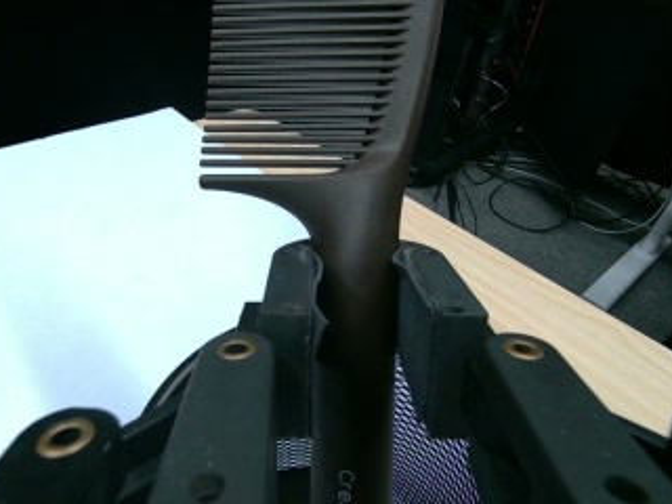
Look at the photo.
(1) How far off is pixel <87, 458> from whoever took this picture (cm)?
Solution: Roughly 5 centimetres.
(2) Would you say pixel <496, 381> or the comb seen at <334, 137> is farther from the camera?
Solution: The comb seen at <334, 137>, I'd say.
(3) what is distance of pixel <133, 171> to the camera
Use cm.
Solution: Roughly 35 centimetres from the viewpoint.
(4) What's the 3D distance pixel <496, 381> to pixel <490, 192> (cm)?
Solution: Estimated: 164 centimetres.
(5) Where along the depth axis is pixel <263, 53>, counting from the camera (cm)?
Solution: Maybe 8 centimetres.
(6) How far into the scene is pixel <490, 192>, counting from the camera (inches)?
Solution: Approximately 63 inches.
